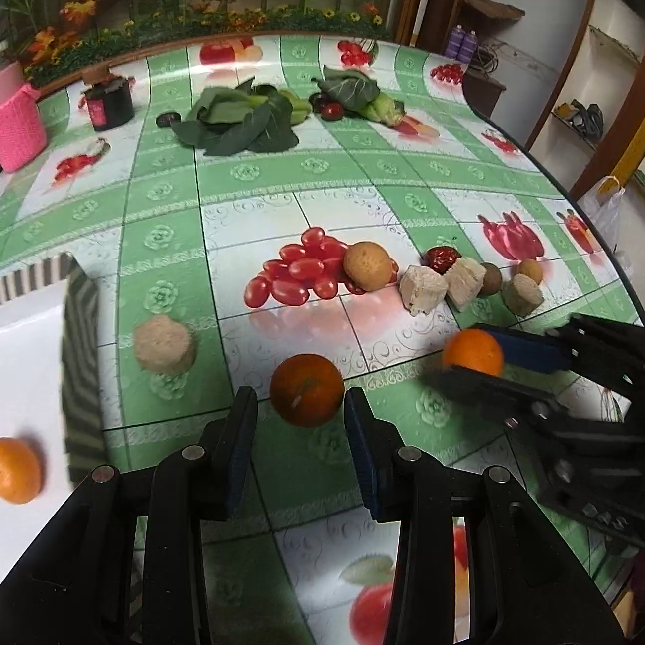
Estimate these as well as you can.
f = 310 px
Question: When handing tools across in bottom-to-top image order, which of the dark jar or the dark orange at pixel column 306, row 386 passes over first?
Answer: the dark orange

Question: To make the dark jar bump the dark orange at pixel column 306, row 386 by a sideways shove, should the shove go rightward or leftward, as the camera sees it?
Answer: rightward

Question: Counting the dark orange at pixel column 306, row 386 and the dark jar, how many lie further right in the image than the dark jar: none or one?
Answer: one

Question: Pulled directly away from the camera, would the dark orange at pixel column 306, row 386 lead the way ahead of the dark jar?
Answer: no

